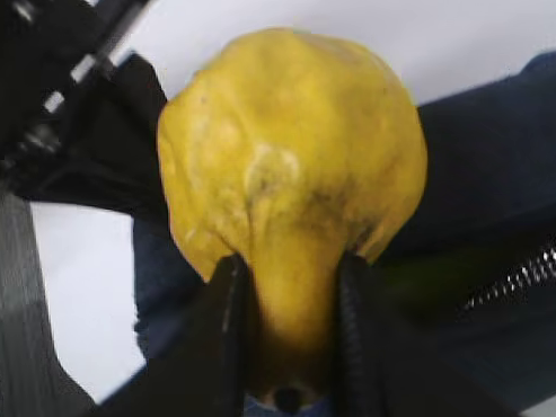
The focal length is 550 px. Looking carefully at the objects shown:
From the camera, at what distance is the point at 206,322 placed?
8.9cm

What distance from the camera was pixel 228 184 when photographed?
0.366 feet

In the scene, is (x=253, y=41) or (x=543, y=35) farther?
(x=543, y=35)

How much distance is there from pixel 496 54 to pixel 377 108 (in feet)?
1.164

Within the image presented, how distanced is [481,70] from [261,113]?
36.5 centimetres

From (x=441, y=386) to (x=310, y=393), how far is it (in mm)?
35

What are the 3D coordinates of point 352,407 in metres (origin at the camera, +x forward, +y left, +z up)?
(0.082, -0.011, -0.029)

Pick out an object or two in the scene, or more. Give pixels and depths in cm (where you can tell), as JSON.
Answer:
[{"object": "pear", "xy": [291, 191], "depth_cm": 10.5}, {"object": "lunch bag", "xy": [519, 184]}]

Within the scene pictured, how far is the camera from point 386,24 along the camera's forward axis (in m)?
0.475

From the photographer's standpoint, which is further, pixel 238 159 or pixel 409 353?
pixel 238 159

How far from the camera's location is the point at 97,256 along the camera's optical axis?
1.539 ft

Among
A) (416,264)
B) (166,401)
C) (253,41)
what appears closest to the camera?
(166,401)

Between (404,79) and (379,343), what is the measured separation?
0.395m

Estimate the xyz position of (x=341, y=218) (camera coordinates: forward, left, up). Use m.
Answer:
(0.112, -0.013, -0.002)

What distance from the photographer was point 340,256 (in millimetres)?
109

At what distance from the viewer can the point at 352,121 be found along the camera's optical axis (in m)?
0.115

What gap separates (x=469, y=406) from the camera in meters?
0.067

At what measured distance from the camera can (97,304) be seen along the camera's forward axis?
0.449m
